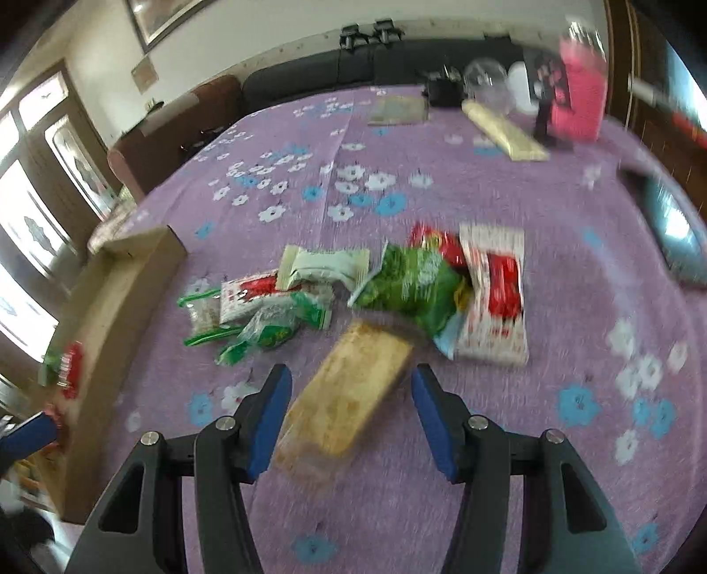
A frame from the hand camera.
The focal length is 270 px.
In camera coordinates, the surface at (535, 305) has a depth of 5.2in.
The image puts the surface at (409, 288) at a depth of 5.0in.
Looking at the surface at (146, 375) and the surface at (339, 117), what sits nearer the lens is the surface at (146, 375).
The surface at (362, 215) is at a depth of 8.1in.
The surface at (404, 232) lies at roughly 7.3in from the camera.
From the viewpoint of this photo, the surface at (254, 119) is 19.7in away.
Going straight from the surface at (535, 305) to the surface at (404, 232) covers 4.0in.
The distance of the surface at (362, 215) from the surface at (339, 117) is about 11.4in.
